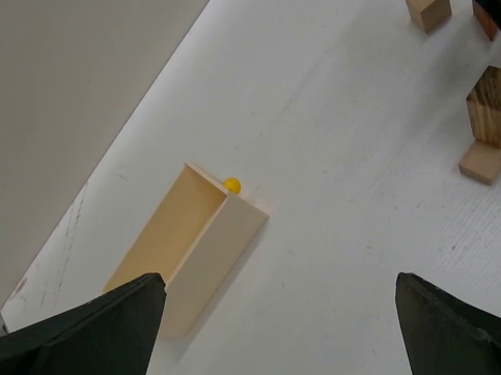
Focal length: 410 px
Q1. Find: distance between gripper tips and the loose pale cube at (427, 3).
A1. The Euclidean distance from the gripper fingertips to the loose pale cube at (427, 3) is 14.0 inches.

